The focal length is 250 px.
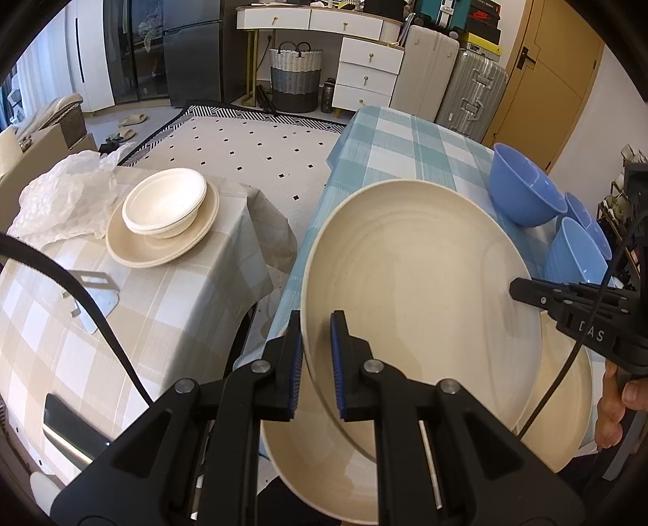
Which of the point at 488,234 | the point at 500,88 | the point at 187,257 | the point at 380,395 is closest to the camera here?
the point at 380,395

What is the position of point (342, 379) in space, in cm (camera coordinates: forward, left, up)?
(7.5, -0.8, -4.2)

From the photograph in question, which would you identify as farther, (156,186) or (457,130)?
(457,130)

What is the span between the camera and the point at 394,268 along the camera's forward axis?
18.0 centimetres

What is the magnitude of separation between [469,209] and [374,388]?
194mm

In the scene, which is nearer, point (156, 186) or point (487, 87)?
point (156, 186)

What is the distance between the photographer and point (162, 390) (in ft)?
0.80

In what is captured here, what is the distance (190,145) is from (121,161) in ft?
1.76

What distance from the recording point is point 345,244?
0.17 metres

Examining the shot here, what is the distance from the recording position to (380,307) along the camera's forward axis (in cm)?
16.5

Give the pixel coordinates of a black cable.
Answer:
(101, 324)

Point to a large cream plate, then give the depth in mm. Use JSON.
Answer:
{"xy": [417, 291], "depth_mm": 177}

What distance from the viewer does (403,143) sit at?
47.7 cm

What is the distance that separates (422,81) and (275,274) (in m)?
1.58

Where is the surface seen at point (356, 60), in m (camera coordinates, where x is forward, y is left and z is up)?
(1.305, -0.261, 1.315)

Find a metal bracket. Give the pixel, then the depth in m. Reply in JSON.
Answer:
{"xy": [107, 301], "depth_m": 0.284}

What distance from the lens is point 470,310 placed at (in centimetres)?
17.3

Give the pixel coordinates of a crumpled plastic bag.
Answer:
[61, 202]

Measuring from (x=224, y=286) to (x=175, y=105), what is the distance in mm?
2332

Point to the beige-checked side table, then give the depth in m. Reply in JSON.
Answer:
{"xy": [162, 324], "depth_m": 0.295}

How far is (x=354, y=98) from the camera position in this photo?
1566 mm

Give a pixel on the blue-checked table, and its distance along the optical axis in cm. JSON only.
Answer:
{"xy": [405, 146], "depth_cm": 47.3}

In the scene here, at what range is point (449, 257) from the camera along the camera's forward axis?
193mm
